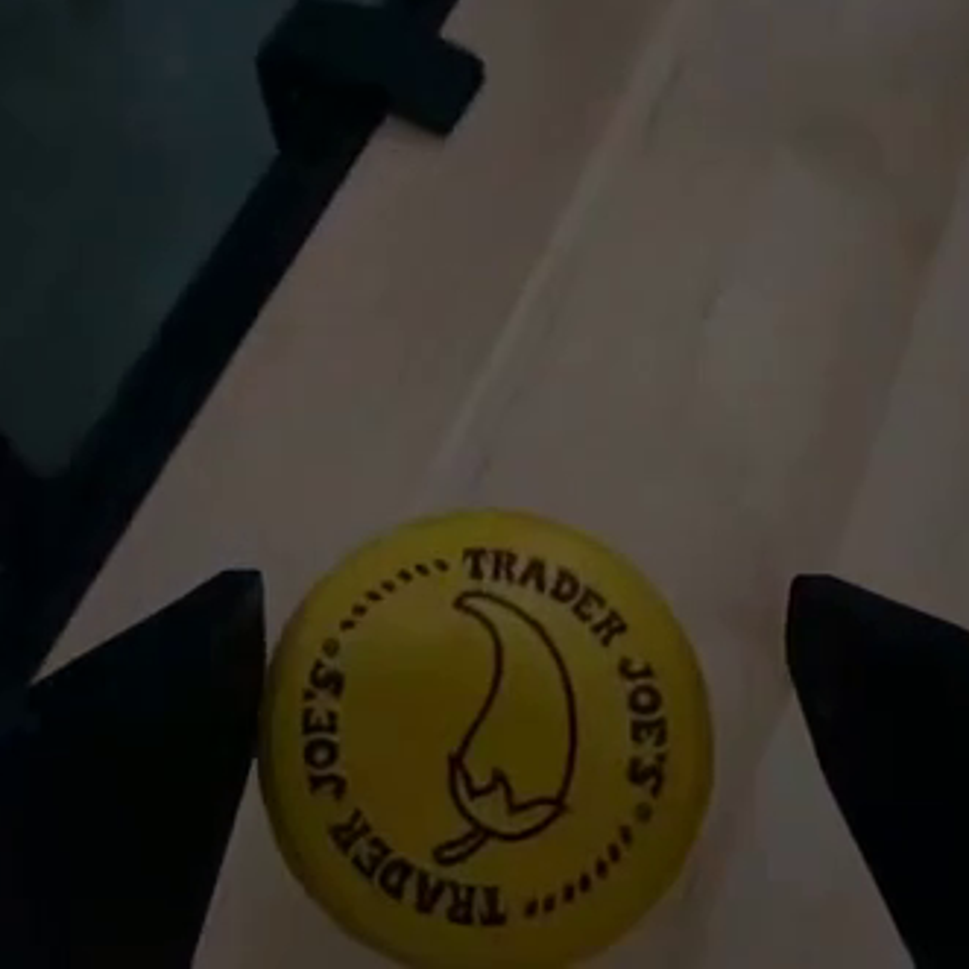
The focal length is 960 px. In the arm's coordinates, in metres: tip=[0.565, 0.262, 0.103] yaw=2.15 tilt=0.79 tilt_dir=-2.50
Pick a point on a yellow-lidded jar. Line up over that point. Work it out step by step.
Yellow-lidded jar: pixel (484, 730)
Spot straight below the gripper: (544, 609)
Error right in the picture ≈ -0.007 m
Error up in the picture ≈ -0.016 m
Picture right, in the arm's axes = (cos(yaw), sin(yaw)) = (cos(2.15), sin(2.15)) = (-0.547, 0.837)
Picture up, in the arm's axes = (-sin(yaw), cos(yaw)) = (-0.837, -0.547)
Move = error right × picture right + error up × picture up = -0.007 × (-0.547, 0.837) + (-0.016) × (-0.837, -0.547) = (0.017, 0.003) m
Goal = tip + move = (0.565, 0.262) + (0.017, 0.003) = (0.582, 0.265) m
Distance to move = √(0.017² + 0.003²) = 0.017 m
Lined up before moving (within 0.02 m)? 0.017 < 0.02, so yes
